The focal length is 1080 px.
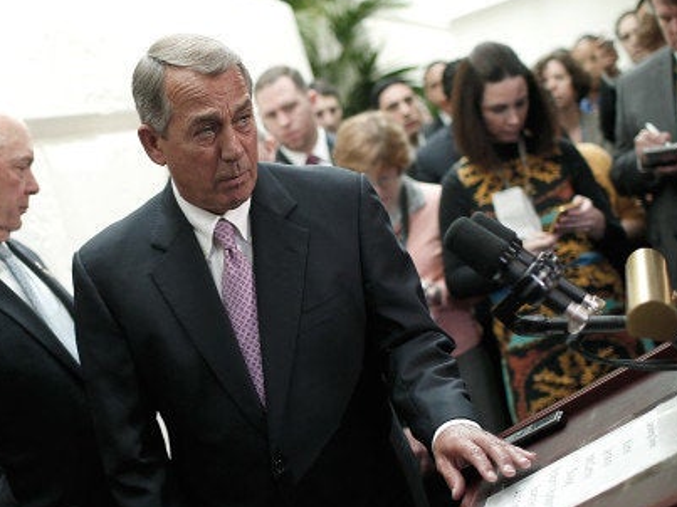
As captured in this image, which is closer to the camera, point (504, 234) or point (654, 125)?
point (504, 234)

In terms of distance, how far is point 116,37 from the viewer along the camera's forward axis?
5.47 meters

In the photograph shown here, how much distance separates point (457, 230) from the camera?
174 cm

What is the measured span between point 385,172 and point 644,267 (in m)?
2.79

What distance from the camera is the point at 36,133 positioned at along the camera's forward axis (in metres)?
4.85

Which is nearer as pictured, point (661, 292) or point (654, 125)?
point (661, 292)

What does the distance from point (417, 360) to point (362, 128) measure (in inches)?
86.2

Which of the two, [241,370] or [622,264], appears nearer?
[241,370]

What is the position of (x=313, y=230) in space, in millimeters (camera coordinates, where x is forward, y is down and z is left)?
(2189, -46, 51)

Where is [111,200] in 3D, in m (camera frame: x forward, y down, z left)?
(5.18, -0.26, 1.10)

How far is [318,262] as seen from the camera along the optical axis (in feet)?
7.09

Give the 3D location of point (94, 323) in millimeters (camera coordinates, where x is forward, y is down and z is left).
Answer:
(2184, 143, 500)

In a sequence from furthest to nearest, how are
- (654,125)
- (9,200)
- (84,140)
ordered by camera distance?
(84,140), (654,125), (9,200)

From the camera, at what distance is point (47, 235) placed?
15.3ft

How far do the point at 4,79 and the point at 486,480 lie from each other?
3655mm

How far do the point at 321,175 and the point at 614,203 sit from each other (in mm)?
2283

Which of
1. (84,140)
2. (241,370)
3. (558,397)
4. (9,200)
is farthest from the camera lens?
(84,140)

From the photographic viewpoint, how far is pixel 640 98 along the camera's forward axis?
4.32 metres

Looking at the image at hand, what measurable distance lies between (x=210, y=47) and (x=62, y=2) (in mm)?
3389

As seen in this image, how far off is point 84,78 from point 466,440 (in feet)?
13.0

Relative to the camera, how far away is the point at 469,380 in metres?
3.88

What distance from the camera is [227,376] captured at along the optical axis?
2.11 metres

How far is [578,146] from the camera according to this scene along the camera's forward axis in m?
4.38
